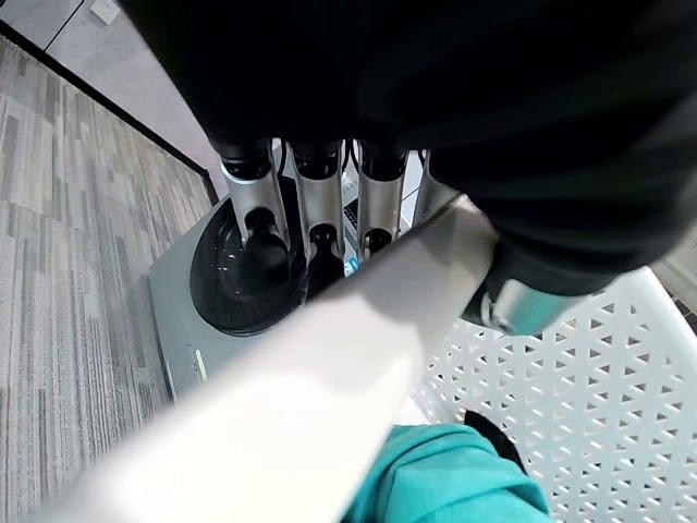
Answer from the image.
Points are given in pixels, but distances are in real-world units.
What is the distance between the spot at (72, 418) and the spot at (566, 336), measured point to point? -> 87.0 centimetres
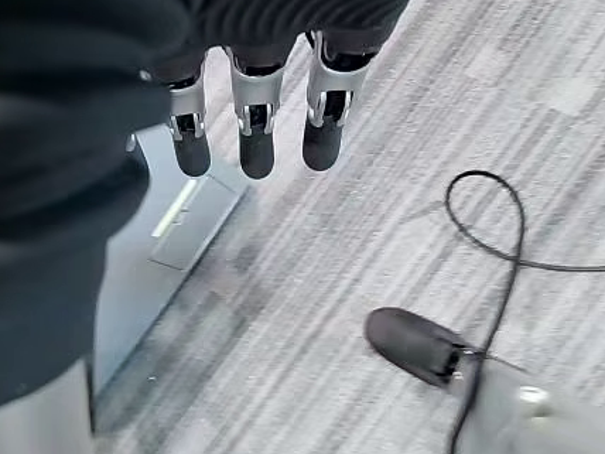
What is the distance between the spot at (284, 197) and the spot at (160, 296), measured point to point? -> 24.6 centimetres
